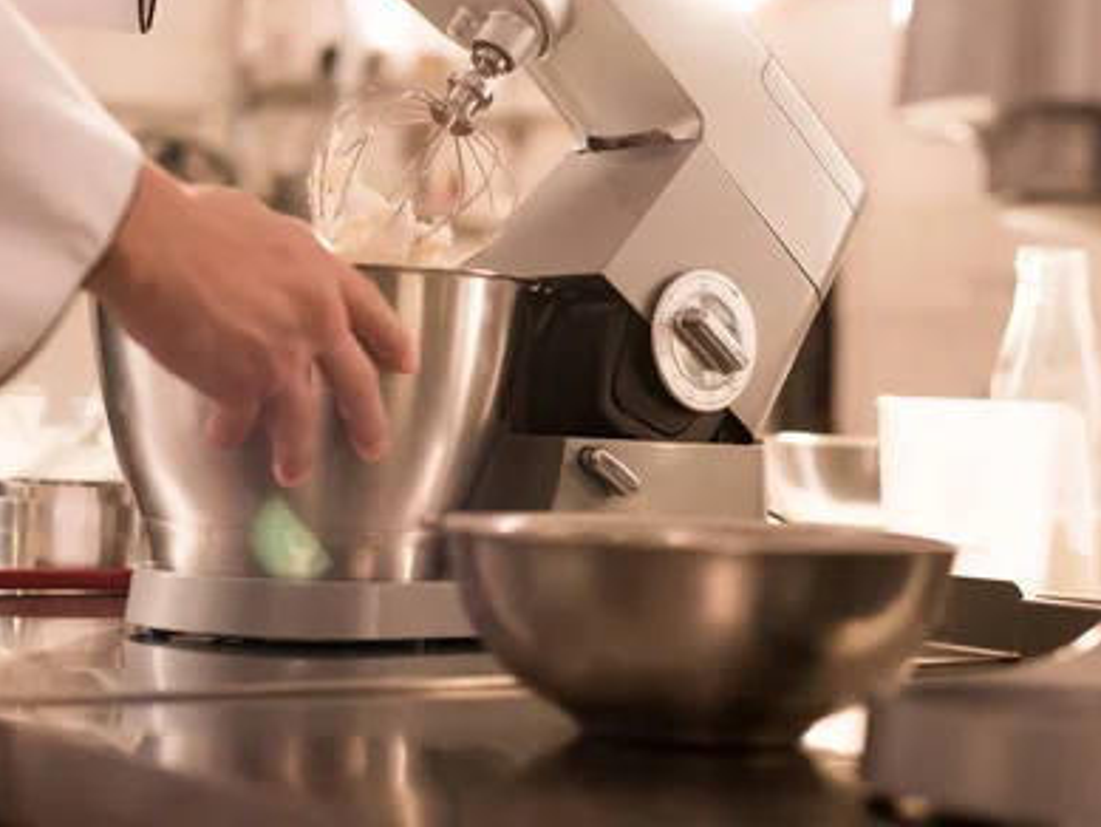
| camera-to-mixer speed dial distance | 1.87 m |
| which farther the stainless steel bowl on counter seen at (694, 616) or the stand mixer seen at (558, 281) | The stand mixer |
| the stainless steel bowl on counter seen at (694, 616) real-world length | 0.20 m |
